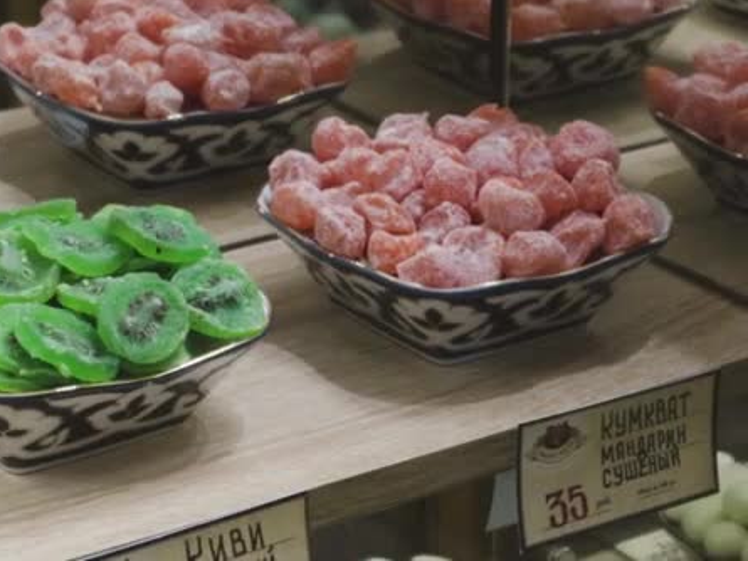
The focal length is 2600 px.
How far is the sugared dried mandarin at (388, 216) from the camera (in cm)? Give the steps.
Opposite edges: (366, 192), (402, 234)
Real size: about 2.1 cm
Apparent size = sqrt((402 - 366)^2 + (234 - 192)^2) = 55 px
Distance from the camera = focal length * real size / apparent size = 2600 * 2.1 / 55 = 99.3 cm
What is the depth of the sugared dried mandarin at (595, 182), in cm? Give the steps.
Opposite edges: (595, 158), (595, 212)
Real size: about 2.1 cm
Apparent size = 212 - 158 = 54 px
Distance from the camera = focal length * real size / apparent size = 2600 * 2.1 / 54 = 101.1 cm
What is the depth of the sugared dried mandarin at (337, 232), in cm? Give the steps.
Opposite edges: (341, 204), (341, 256)
Real size: about 2.0 cm
Apparent size = 256 - 204 = 52 px
Distance from the camera = focal length * real size / apparent size = 2600 * 2.0 / 52 = 100.0 cm
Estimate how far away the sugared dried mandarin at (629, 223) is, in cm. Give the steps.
Opposite edges: (623, 192), (623, 251)
Real size: about 2.2 cm
Apparent size = 251 - 192 = 59 px
Distance from the camera = focal length * real size / apparent size = 2600 * 2.2 / 59 = 96.9 cm
